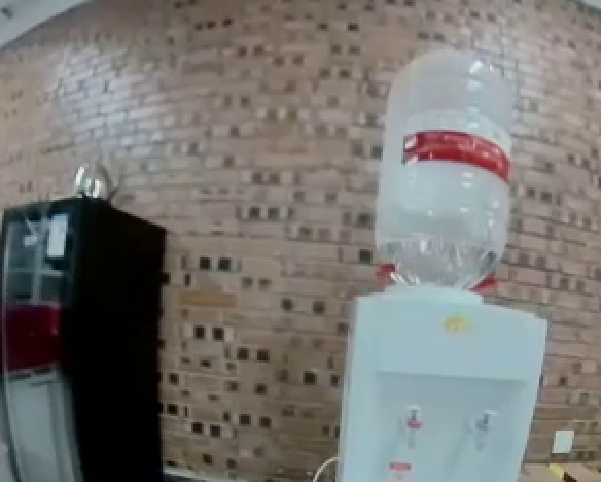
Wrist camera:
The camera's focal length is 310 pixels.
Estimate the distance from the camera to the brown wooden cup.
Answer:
I don't see any brown wooden cup in this image.
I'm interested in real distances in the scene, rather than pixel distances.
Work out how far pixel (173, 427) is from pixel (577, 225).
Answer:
1724 millimeters
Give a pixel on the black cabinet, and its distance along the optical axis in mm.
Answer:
(83, 361), 737 millimeters
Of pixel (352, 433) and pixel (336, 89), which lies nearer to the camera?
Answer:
Pixel (352, 433)
